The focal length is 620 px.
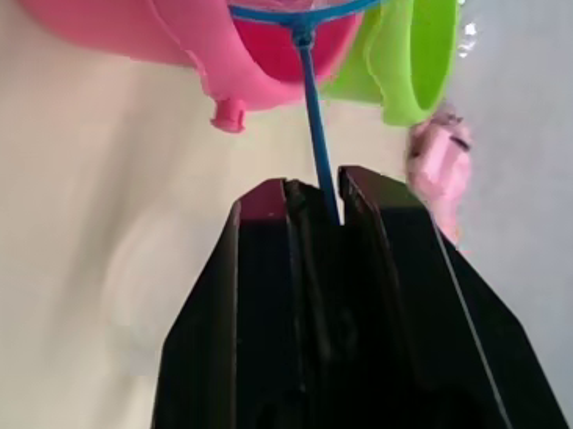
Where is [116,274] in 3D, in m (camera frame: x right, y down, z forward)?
(-0.080, 0.028, 0.295)

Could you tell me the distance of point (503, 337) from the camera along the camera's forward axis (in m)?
0.06

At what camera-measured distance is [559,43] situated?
0.73m

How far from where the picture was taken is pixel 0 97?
0.21m

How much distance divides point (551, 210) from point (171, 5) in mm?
735

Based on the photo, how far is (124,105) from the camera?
271 mm

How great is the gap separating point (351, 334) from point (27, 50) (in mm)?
190

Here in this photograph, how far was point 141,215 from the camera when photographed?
301 mm

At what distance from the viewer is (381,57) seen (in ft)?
0.97

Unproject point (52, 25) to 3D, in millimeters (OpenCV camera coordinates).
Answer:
(-80, -64, 203)

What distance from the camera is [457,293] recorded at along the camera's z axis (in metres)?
0.07

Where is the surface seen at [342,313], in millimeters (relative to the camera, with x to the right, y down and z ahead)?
(6, 11, 71)

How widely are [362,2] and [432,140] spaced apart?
56.0cm

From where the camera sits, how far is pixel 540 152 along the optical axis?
0.78 metres

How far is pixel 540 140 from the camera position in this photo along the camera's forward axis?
2.530 ft
